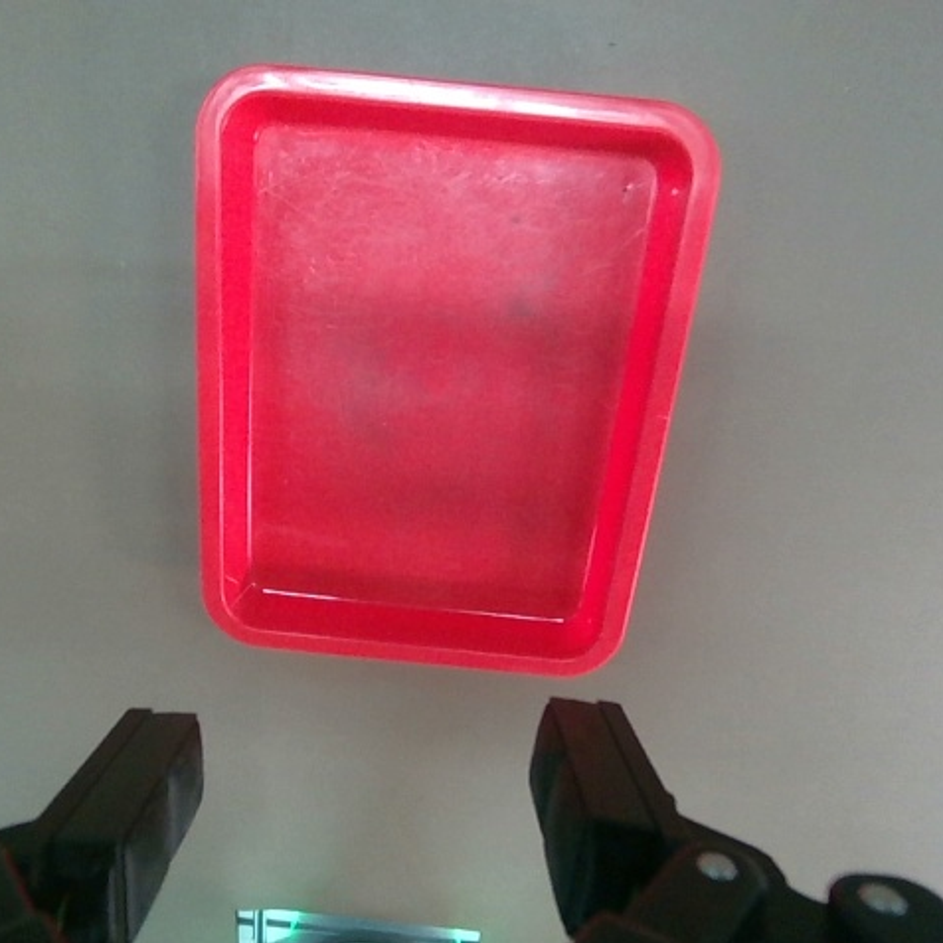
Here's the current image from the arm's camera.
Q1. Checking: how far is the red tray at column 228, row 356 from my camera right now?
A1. 17.0 in

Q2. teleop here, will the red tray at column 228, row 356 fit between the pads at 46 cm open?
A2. yes

